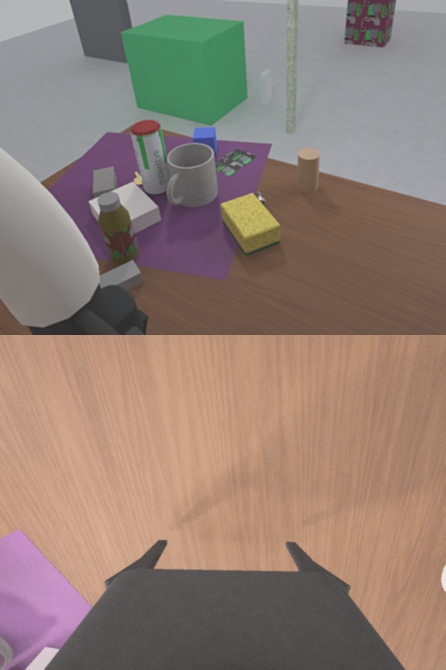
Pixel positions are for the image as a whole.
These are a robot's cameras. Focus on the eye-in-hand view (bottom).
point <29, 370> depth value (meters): 0.12
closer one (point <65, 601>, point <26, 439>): point <26, 439>
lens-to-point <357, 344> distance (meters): 0.11
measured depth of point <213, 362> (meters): 0.12
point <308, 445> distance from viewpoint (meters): 0.13
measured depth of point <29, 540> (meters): 0.17
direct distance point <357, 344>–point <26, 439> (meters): 0.25
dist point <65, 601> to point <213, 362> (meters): 0.28
